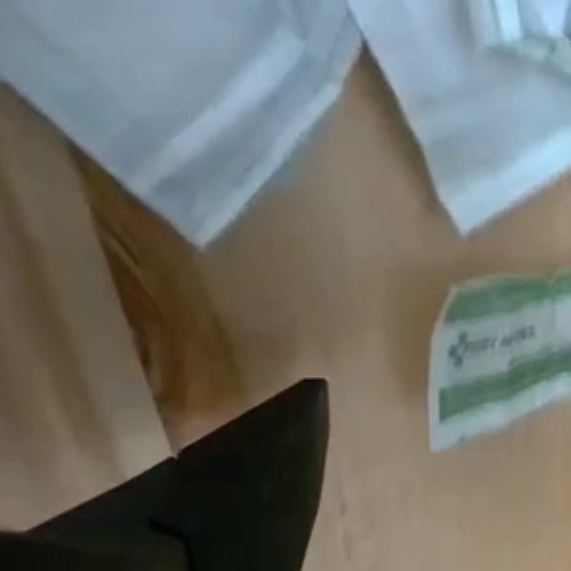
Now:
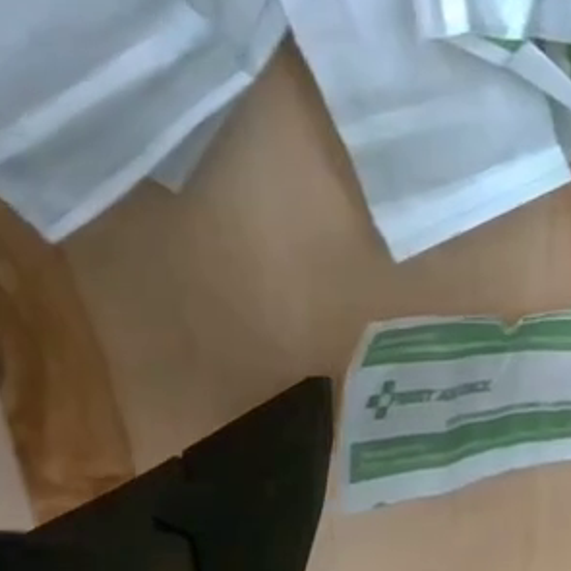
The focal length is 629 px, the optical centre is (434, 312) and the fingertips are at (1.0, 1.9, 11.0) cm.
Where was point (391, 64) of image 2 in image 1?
[451, 66]
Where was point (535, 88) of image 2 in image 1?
[568, 76]
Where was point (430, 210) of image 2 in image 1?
[488, 185]
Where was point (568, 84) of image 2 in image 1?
out of view
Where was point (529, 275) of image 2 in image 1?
[559, 231]
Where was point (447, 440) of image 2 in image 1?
[507, 378]
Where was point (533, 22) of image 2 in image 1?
[568, 23]
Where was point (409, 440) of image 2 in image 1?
[480, 381]
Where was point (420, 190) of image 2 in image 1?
[478, 170]
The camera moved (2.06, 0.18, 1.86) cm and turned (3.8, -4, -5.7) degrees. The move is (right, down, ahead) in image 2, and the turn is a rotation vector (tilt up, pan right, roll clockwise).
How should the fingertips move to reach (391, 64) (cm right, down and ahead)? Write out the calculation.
In image 1: (451, 66)
Lens distortion: small
Corrected for the turn = (451, 66) rotated by (-3.8, 4, 5.7) degrees = (516, 117)
Disparity in x = 516 - 391 = 125 px
Pixels from centre = 516 - 434 = 82 px
Depth = (focal length × move right - pixels from centre × move ahead) / disparity = (629 × 2.06 - 82 × 1.86) / 125 = (1295.74 - 152.52) / 125 = 1143.22 / 125 = 9.1 cm
Right of the camera = (x - centre x) × depth / focal length = (391 - 434) × 9.1 / 629 = -0.6 cm
Down from the camera = (y - centre y) × depth / focal length = (64 - 312) × 9.1 / 629 = -3.6 cm
Offset = (right, down, depth) - fingertips = (-0.6, -3.6, 9.1) - (1.0, 1.9, 11.0) = (-1.6, -5.5, -1.9) cm
Is that point where the fingertips would close? no
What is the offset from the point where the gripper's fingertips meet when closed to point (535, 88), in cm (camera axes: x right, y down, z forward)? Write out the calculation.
In image 1: (568, 76)
Lens distortion: small
Corrected for the turn = (568, 76) rotated by (-3.8, 4, 5.7) degrees = (632, 135)
Disparity in x = 632 - 535 = 97 px
Pixels from centre = 632 - 434 = 198 px
Depth = (focal length × move right - pixels from centre × move ahead) / disparity = (629 × 2.06 - 198 × 1.86) / 97 = (1295.74 - 368.28) / 97 = 927.46 / 97 = 9.6 cm
Right of the camera = (x - centre x) × depth / focal length = (535 - 434) × 9.6 / 629 = 1.5 cm
Down from the camera = (y - centre y) × depth / focal length = (88 - 312) × 9.6 / 629 = -3.4 cm
Offset = (right, down, depth) - fingertips = (1.5, -3.4, 9.6) - (1.0, 1.9, 11.0) = (0.5, -5.3, -1.4) cm
Is that point where the fingertips would close? no
